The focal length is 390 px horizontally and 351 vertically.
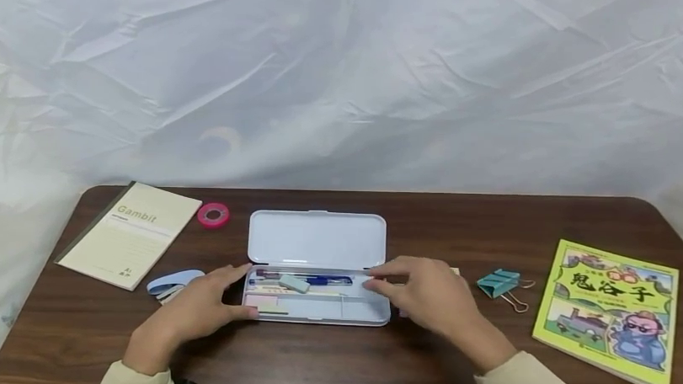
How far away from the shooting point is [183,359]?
1.497 ft

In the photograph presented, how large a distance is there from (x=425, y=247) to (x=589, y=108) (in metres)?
0.30

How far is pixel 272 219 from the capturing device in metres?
0.57

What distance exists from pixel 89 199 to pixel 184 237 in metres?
0.20

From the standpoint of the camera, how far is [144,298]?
1.650 feet

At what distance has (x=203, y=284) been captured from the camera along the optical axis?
1.454 feet

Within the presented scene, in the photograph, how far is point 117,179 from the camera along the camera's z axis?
64.9cm

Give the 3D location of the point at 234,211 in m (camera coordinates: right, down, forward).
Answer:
(-0.185, 0.037, 0.663)

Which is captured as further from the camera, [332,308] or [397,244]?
[397,244]

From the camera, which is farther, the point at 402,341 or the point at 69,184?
the point at 69,184

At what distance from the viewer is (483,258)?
61.5 centimetres

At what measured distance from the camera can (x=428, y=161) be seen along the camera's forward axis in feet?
2.24

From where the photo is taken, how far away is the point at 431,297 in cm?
44.0

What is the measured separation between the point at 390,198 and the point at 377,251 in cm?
18.0

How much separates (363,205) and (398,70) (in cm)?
27.5

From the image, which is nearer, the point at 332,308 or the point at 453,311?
the point at 453,311

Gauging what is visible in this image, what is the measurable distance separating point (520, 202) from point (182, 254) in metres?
0.60

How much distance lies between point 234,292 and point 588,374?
1.525 feet

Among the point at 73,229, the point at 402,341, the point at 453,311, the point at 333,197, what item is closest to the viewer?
the point at 453,311

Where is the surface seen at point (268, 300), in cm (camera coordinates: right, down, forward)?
(-10.0, 16.7, 51.7)

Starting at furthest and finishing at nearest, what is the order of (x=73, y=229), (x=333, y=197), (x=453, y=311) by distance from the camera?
1. (x=333, y=197)
2. (x=73, y=229)
3. (x=453, y=311)

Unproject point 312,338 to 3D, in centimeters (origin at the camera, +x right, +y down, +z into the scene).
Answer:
(-3.7, 21.8, 50.5)

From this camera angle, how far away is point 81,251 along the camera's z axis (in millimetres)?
538
